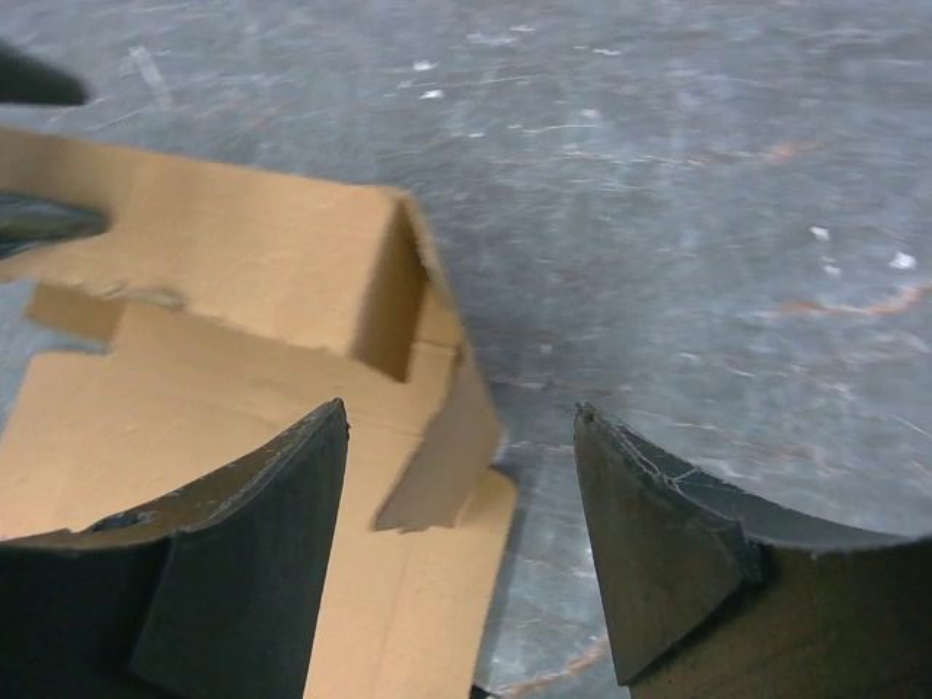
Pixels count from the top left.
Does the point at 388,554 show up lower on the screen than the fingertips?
yes
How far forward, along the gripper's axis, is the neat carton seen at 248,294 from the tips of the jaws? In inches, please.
2.4 inches
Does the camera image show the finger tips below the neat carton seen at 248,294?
yes
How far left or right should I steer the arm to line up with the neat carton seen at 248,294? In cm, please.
left 7.5 centimeters
